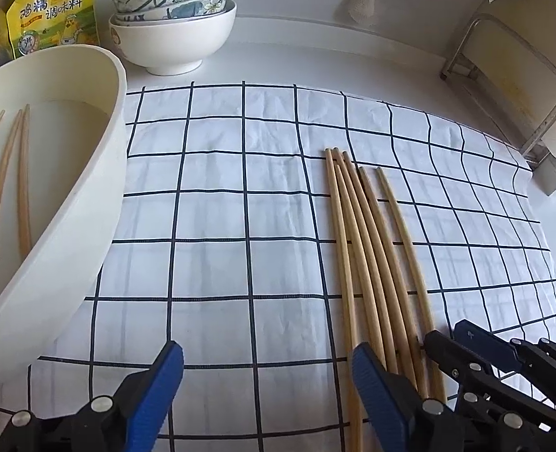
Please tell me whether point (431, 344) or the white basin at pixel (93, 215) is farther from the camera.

Looks like point (431, 344).

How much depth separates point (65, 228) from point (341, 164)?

Around 14.4 centimeters, I think.

